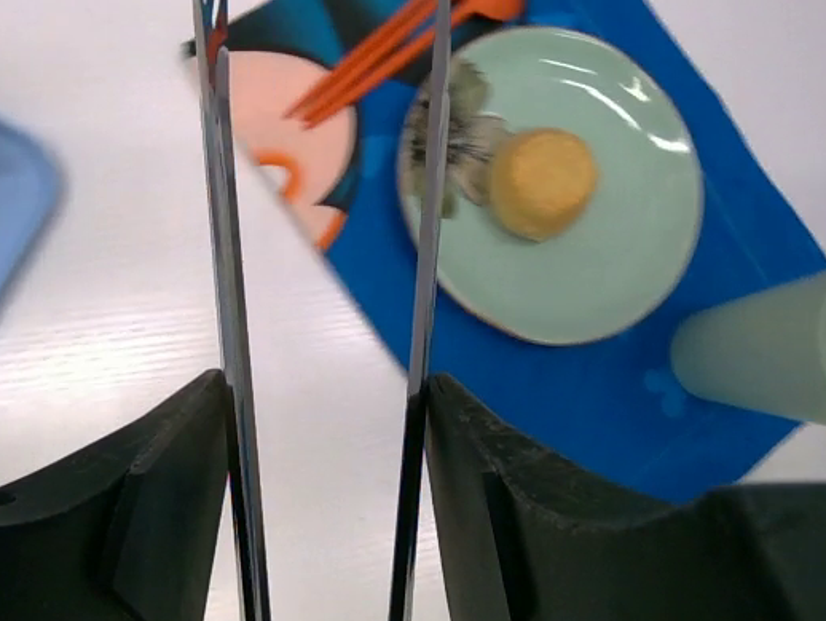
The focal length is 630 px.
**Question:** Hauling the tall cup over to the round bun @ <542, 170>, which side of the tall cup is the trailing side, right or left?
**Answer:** Right

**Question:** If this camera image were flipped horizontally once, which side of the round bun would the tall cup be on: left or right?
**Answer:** Left

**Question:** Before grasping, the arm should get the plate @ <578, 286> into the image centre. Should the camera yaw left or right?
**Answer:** Right

